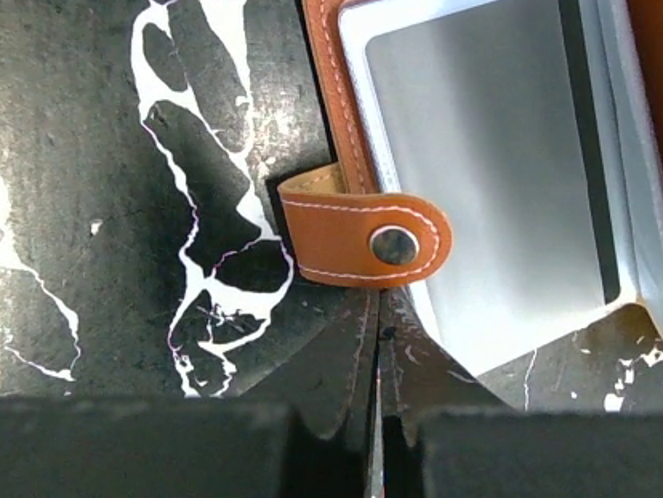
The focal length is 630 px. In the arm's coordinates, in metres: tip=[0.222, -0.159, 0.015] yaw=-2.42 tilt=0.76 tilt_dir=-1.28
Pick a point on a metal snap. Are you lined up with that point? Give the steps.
Metal snap: at (394, 245)
Going straight down, the gripper lands at: (365, 287)
Error right in the image ~ -0.003 m
Error up in the image ~ 0.016 m
Image right, in the arm's axes = (cos(yaw), sin(yaw)) = (cos(-2.42), sin(-2.42)) = (-0.751, -0.661)
Image up, in the arm's axes = (-sin(yaw), cos(yaw)) = (0.661, -0.751)
Move = error right * image right + error up * image up = -0.003 * (-0.751, -0.661) + 0.016 * (0.661, -0.751) = (0.013, -0.010) m
Goal = tip + move = (0.222, -0.159) + (0.013, -0.010) = (0.235, -0.169) m
Distance to move = sqrt(0.013**2 + (-0.010)**2) = 0.016 m
Lined up (within 0.02 m)? 0.016 < 0.02, so yes
